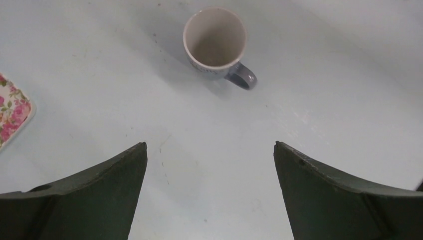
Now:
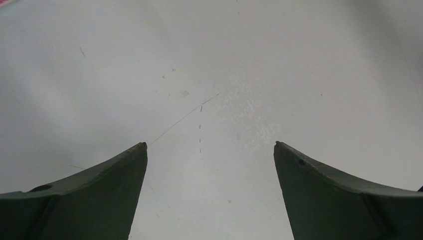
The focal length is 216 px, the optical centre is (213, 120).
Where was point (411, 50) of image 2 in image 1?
[354, 32]
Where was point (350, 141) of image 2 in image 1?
[314, 138]
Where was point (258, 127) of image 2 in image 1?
[212, 151]
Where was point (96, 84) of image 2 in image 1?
[83, 154]
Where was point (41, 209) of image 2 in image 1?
on the gripper
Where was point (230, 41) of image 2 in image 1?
[168, 92]
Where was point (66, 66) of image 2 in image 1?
[63, 148]
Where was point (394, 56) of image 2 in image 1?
[335, 44]
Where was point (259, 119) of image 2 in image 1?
[211, 144]
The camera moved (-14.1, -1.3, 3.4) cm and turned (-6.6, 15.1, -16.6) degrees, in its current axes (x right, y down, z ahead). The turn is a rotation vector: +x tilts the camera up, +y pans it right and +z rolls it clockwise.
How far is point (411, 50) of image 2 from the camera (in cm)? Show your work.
In image 1: (354, 32)
Lens distortion: small
Corrected for the turn = (354, 32) rotated by (6.6, -15.1, 16.6) degrees = (308, 49)
Disparity in x = 308 - 411 = -103 px
Pixels from centre = 308 - 213 = 95 px
Depth = (focal length · move right - pixels from centre · move ahead) / disparity = (216 · (-14.1) - 95 · 3.4) / (-103) = (-3045.6 - 323) / (-103) = -3368.6 / (-103) = 32.7 cm
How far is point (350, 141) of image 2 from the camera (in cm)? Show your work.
In image 1: (314, 138)
Lens distortion: small
Corrected for the turn = (314, 138) rotated by (6.6, -15.1, 16.6) degrees = (246, 131)
Disparity in x = 246 - 350 = -104 px
Pixels from centre = 246 - 213 = 33 px
Depth = (focal length · move right - pixels from centre · move ahead) / disparity = (216 · (-14.1) - 33 · 3.4) / (-104) = (-3045.6 - 112.2) / (-104) = -3157.8 / (-104) = 30.4 cm
